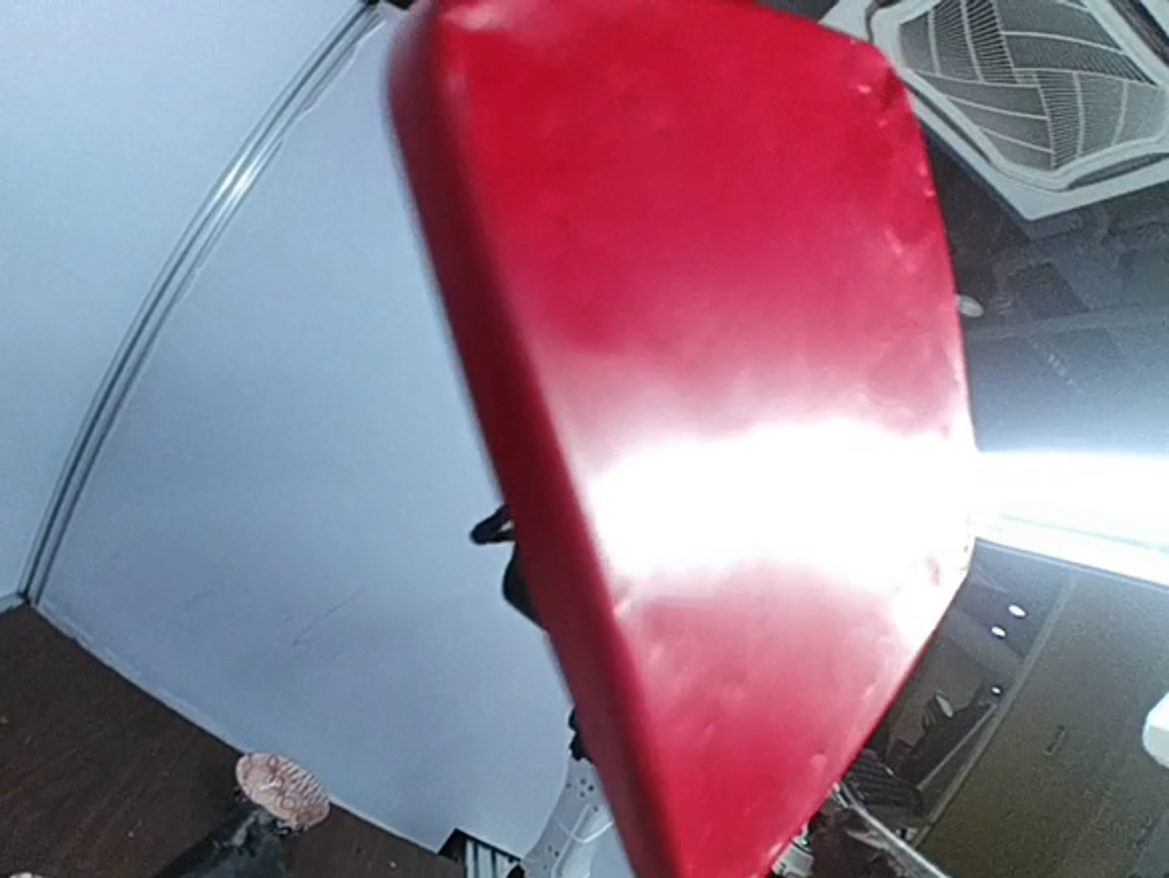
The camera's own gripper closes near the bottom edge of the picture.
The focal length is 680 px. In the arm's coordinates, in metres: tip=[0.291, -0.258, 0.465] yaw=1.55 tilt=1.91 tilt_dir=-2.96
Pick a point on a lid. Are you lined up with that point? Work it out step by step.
Lid: at (728, 402)
Where the gripper would land, going straight down: (551, 854)
Gap right in the picture ~ -0.010 m (as if seen from straight overhead; perspective puts the point's pixel right of the landing spot)
Gap up in the picture ~ 0.016 m
Picture right, in the arm's axes = (cos(yaw), sin(yaw)) = (cos(1.55), sin(1.55)) = (0.021, 1.000)
Picture up, in the arm's axes = (-sin(yaw), cos(yaw)) = (-1.000, 0.021)
Move = gap right * picture right + gap up * picture up = -0.010 * (0.021, 1.000) + 0.016 * (-1.000, 0.021) = (-0.016, -0.010) m
Target = tip + move = (0.291, -0.258) + (-0.016, -0.010) = (0.275, -0.268) m
Length of the move = sqrt((-0.016)**2 + (-0.010)**2) = 0.019 m
Lined up (within 0.02 m)? 0.019 < 0.02, so yes
